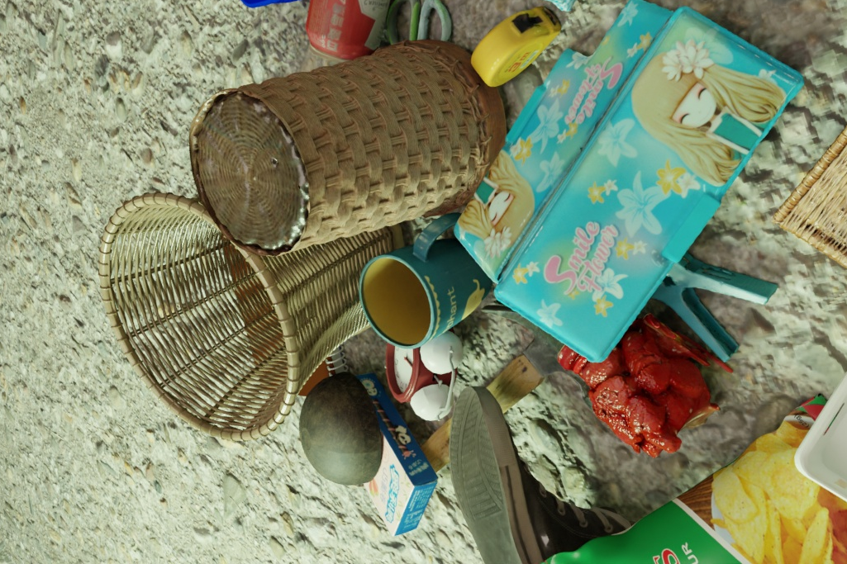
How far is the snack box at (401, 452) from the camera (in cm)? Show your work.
Edge pixels: (357, 376), (426, 505)
True size: about 15.6 cm
Size in the image = sqrt((426 - 357)^2 + (505 - 376)^2) = 146 px
Focal length: about 760 px
Distance = focal length * true size / size in the image = 760 * 15.6 / 146 = 81.2 cm
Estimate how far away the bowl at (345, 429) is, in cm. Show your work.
Edge pixels: (340, 372), (341, 484)
True size: about 11.9 cm
Size in the image = sqrt((341 - 340)^2 + (484 - 372)^2) = 112 px
Distance = focal length * true size / size in the image = 760 * 11.9 / 112 = 80.8 cm
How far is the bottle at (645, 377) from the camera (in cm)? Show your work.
Edge pixels: (562, 346), (678, 448)
True size: about 11.7 cm
Size in the image = sqrt((678 - 562)^2 + (448 - 346)^2) = 154 px
Distance = focal length * true size / size in the image = 760 * 11.7 / 154 = 57.7 cm
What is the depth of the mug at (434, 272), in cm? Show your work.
Edge pixels: (367, 321), (470, 256)
True size: about 10.7 cm
Size in the image = sqrt((470 - 367)^2 + (321 - 256)^2) = 122 px
Distance = focal length * true size / size in the image = 760 * 10.7 / 122 = 66.7 cm
